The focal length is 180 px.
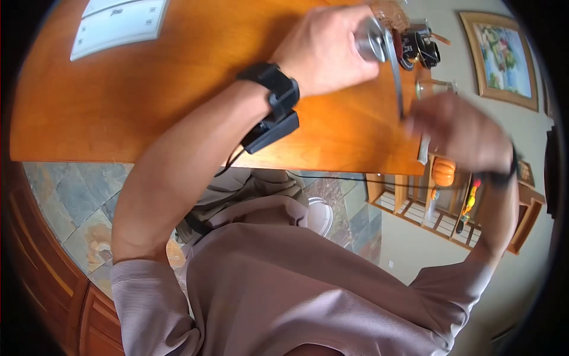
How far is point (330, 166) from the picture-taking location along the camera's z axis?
0.30 m

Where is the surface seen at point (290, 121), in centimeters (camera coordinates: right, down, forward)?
(1.2, -5.7, 19.9)

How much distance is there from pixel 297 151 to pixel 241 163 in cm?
8.3

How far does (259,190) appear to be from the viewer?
0.41 metres

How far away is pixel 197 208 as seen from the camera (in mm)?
334

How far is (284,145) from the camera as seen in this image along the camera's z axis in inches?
9.69

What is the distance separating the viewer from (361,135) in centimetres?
31.5

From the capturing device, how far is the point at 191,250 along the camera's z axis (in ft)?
1.07

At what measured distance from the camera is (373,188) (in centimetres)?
154.6

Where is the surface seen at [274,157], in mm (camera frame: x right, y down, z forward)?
(-7, -19, 243)

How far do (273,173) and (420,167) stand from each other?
0.53 m

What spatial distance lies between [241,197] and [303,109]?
0.747 feet

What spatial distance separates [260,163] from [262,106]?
3.75 inches

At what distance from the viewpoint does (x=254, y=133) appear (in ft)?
0.62

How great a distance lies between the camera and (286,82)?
144mm

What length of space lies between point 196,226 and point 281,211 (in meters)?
0.19

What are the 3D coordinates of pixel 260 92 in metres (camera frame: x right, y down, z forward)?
(-0.016, -0.068, 0.142)
